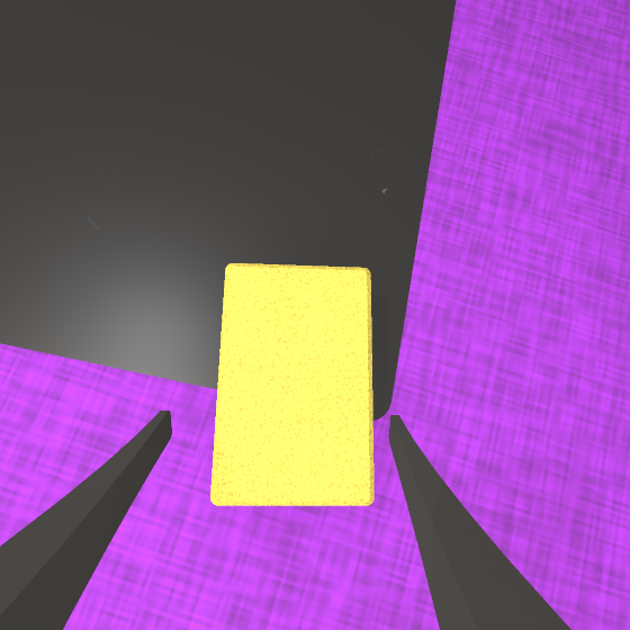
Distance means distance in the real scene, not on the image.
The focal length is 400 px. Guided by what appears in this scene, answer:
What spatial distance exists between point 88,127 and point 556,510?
0.28 metres

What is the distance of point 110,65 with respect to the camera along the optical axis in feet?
0.67

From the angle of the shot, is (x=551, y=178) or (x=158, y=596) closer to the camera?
(x=158, y=596)

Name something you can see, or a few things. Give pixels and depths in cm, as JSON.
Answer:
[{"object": "sponge", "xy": [295, 388], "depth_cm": 14.5}]

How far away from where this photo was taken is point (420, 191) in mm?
198

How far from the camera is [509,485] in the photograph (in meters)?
0.17

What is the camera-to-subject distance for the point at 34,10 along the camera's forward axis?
0.679ft

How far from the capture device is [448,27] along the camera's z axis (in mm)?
221

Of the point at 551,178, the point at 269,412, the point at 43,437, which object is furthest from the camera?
the point at 551,178

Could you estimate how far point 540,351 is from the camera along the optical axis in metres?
0.19

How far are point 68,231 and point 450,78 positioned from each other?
0.695 feet

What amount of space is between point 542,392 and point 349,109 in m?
0.17

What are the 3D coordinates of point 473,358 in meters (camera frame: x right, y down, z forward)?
(0.074, 0.020, 0.184)

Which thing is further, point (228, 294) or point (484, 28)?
point (484, 28)

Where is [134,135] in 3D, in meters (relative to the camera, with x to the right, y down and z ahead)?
(-0.089, -0.089, 0.195)

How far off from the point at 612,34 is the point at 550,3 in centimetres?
4.0

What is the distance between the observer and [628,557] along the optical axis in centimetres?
17.0

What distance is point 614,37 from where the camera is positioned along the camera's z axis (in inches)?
9.02
